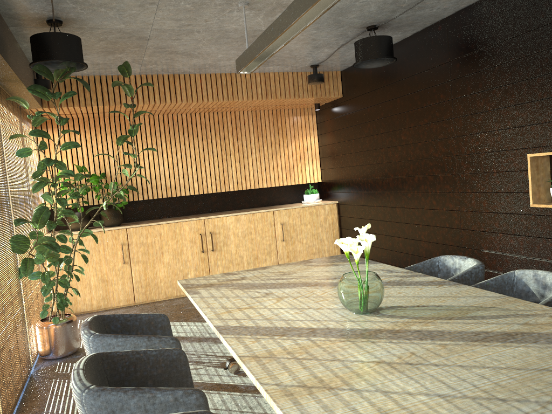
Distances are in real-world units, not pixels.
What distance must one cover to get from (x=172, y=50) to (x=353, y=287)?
424 cm

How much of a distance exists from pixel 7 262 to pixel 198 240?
3.59m

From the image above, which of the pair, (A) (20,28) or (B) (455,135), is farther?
(B) (455,135)

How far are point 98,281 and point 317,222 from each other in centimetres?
380

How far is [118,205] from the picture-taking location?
25.3 feet

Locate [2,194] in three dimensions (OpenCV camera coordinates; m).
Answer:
(-2.84, -0.13, 4.96)

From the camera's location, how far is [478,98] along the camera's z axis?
524 cm

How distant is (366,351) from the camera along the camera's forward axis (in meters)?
2.37

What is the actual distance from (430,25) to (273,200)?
14.4 ft

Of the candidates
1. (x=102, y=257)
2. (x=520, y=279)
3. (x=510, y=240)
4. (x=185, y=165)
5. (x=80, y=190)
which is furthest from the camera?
(x=185, y=165)

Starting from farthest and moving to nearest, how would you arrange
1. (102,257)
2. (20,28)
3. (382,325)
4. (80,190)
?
(102,257), (80,190), (20,28), (382,325)

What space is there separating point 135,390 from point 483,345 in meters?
1.69

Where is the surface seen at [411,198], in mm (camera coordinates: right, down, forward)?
(1865, -115, 6604)

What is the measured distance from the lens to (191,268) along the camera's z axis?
25.8 ft

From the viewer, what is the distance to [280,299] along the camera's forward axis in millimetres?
3527

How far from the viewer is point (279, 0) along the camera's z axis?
15.0 feet

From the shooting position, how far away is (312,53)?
22.0 ft

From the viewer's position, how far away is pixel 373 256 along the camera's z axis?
7739 mm

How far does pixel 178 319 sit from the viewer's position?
658 centimetres

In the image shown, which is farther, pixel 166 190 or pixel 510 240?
pixel 166 190

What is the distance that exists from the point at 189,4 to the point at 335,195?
198 inches

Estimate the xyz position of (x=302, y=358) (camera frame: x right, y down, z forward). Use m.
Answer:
(0.13, 0.75, 2.36)
